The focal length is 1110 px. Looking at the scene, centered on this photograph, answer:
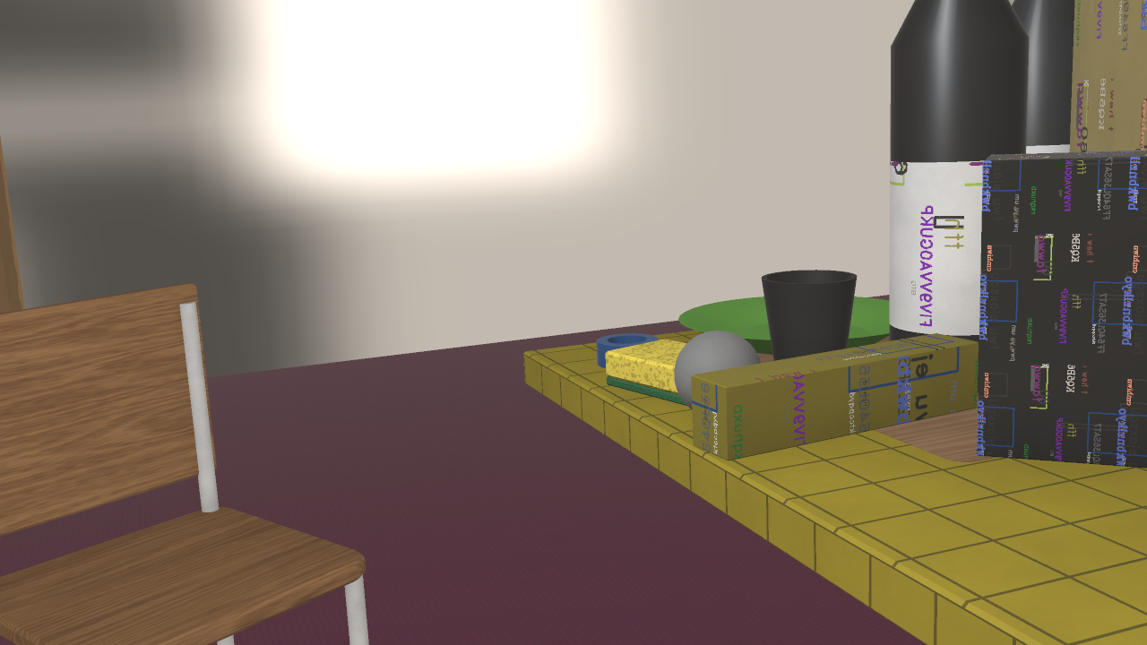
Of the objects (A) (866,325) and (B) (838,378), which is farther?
(A) (866,325)

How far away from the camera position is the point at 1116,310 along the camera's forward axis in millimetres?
575

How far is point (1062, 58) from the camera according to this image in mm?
863

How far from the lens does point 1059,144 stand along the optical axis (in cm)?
87.5

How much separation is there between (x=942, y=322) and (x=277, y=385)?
434.3cm

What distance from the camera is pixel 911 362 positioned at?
0.679 metres

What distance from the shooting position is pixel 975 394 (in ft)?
2.321

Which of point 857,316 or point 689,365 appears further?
point 857,316

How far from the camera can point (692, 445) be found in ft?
2.172

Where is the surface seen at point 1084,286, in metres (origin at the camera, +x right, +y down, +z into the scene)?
(0.267, -0.019, 0.578)

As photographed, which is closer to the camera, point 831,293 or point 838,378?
point 838,378

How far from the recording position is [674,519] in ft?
9.890

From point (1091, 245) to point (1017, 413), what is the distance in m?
0.098

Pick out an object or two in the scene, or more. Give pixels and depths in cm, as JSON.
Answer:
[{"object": "cup", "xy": [808, 311], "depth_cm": 76.1}]

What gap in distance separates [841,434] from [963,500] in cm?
11.8

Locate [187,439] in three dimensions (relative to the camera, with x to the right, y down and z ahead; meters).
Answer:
(-0.645, 0.195, 1.853)

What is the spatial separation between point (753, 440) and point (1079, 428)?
0.173m

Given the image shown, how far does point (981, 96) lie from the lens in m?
0.710
